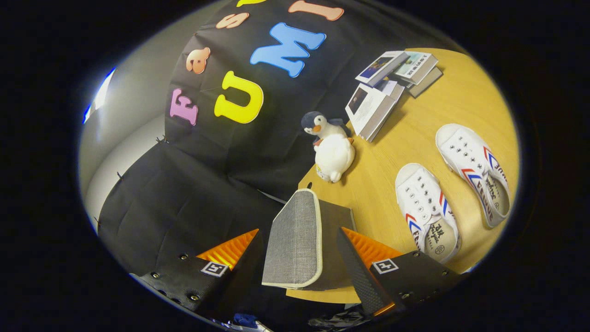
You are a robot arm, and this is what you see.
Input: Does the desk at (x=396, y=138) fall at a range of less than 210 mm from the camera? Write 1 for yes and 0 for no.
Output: 0
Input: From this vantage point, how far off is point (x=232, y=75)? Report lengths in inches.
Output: Around 24.6 in
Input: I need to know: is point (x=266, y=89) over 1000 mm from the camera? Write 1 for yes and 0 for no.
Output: 0
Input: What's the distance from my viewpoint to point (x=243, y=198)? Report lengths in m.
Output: Around 1.024 m
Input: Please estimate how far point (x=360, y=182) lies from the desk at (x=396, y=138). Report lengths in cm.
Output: Around 18.7 cm
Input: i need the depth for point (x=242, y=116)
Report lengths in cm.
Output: Around 80.4 cm
